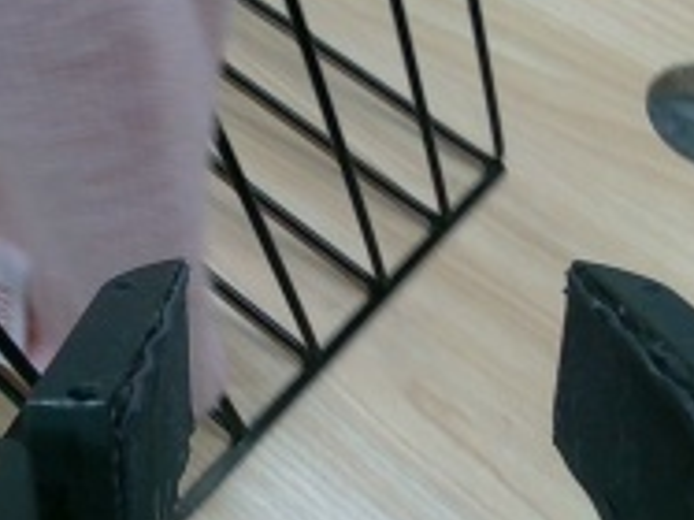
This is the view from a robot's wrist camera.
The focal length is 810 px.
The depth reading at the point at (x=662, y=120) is twelve inches.
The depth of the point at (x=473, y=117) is eleven inches.
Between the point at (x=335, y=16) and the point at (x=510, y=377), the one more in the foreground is the point at (x=510, y=377).
